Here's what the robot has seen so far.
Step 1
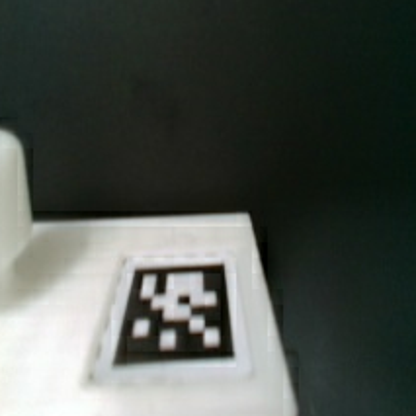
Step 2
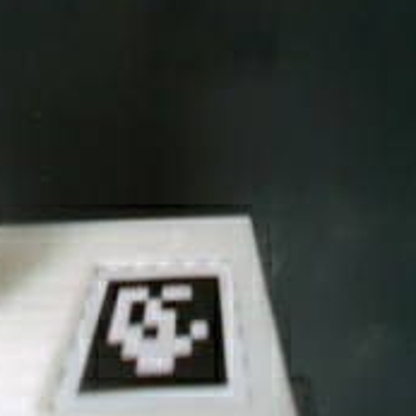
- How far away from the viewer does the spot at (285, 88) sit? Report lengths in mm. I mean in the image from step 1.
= 86
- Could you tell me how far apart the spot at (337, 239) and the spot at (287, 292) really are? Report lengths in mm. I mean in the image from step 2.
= 21
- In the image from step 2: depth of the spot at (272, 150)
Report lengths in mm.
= 133
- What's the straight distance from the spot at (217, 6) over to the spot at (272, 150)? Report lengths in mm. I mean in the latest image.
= 34
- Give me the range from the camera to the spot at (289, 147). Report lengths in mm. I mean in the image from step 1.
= 89
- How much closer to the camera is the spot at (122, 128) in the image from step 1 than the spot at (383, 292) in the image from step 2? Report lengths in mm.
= 59
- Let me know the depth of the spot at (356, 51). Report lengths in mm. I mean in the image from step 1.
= 85
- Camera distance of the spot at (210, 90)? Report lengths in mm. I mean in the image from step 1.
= 86
